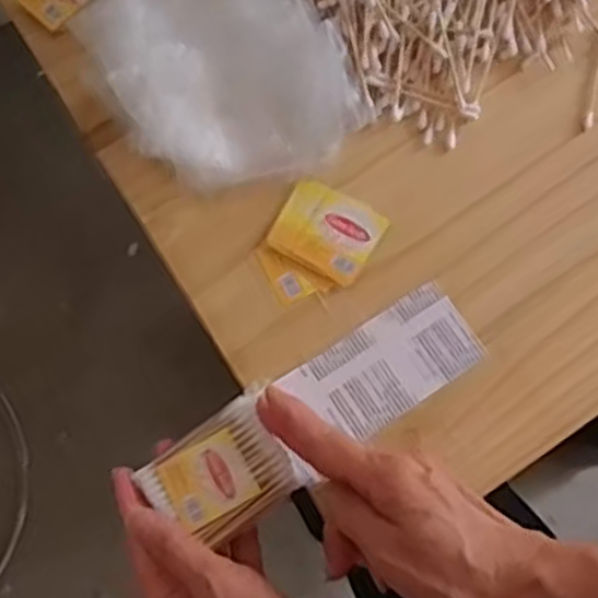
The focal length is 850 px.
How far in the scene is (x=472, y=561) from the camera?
0.367m

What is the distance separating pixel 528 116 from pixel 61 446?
0.675m

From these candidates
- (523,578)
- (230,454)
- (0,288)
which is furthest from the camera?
(0,288)

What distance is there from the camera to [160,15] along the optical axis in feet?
1.574

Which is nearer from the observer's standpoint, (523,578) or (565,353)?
(523,578)

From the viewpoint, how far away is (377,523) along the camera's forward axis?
0.384m

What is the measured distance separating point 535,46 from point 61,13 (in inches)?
11.39

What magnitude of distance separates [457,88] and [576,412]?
20.0 centimetres

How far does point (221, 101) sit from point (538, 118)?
0.189m

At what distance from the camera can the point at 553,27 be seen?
19.97 inches

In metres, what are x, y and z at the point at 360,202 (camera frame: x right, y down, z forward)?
(0.036, -0.056, 0.492)

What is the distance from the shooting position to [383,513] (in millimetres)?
388

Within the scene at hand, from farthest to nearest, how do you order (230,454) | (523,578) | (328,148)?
(328,148) → (230,454) → (523,578)

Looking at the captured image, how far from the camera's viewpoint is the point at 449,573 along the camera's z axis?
0.367 m

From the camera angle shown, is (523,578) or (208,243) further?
(208,243)

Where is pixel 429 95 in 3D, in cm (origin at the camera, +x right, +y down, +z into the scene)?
(7.8, -12.2, 50.2)

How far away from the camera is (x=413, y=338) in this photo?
1.562 ft

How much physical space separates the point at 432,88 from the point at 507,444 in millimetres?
211

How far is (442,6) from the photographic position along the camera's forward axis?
19.84 inches

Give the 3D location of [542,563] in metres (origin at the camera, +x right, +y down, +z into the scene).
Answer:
(0.100, 0.108, 0.356)

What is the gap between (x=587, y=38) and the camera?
50.7 cm

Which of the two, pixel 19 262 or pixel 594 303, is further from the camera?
pixel 19 262

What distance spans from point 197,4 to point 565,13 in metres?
0.224
